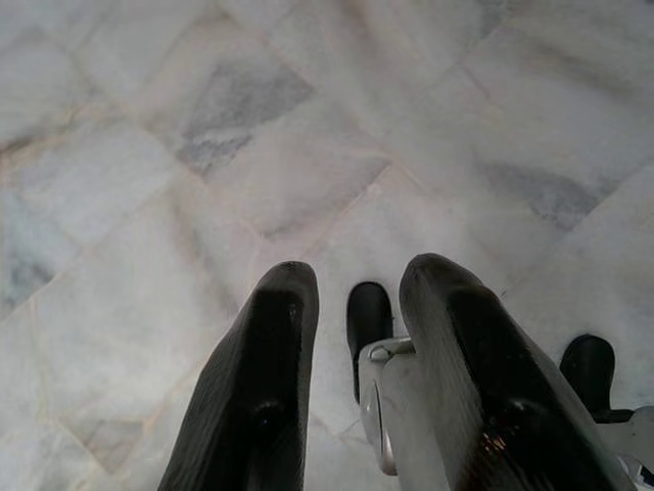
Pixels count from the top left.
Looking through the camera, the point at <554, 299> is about 66.1 cm away.
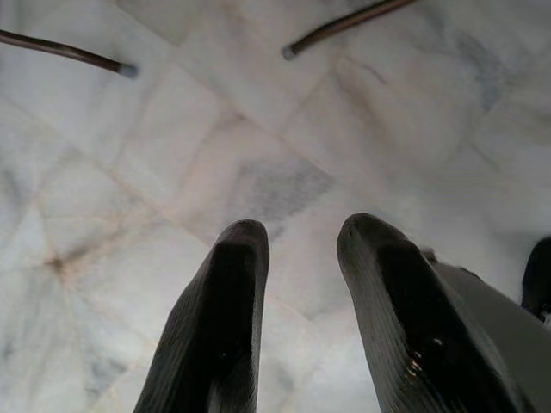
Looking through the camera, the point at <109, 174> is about 72.7 cm away.
